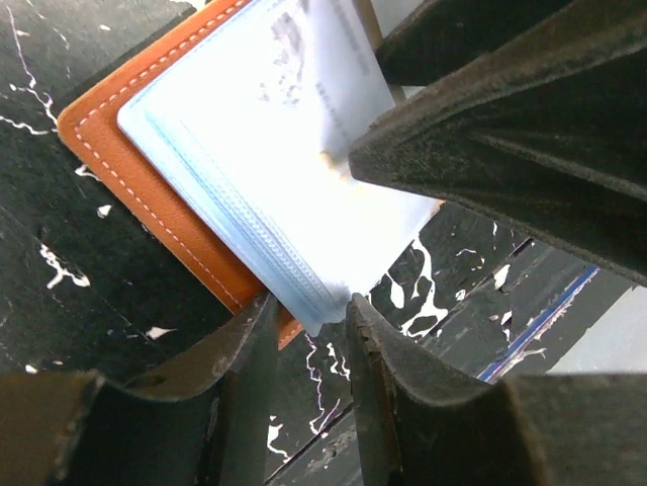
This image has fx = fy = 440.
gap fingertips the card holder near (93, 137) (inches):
3
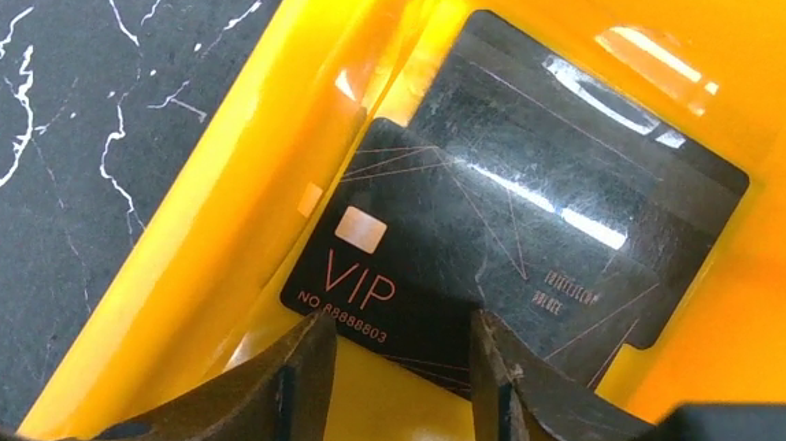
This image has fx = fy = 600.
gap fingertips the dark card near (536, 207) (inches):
2
